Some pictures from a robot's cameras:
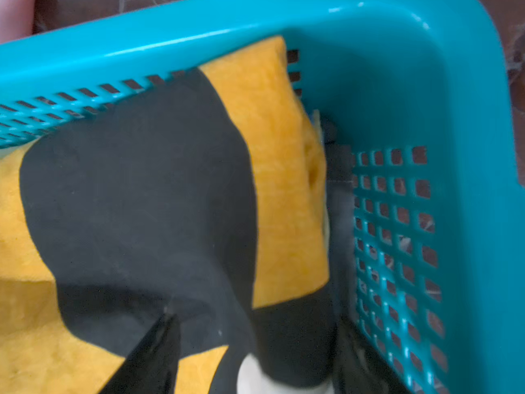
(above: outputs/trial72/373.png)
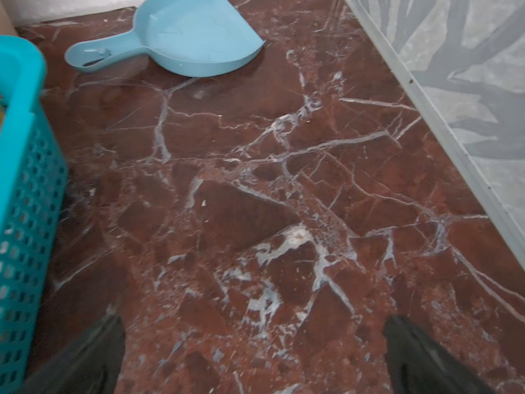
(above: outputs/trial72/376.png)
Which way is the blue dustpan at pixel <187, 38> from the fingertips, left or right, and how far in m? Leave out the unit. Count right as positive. -0.08
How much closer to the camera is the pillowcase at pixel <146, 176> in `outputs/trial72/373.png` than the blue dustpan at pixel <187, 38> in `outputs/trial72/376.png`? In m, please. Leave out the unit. 0.22
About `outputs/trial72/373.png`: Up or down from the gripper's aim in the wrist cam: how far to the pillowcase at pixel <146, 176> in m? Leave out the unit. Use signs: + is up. 0.03
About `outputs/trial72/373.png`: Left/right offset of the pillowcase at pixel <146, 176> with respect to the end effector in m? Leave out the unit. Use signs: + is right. -0.05
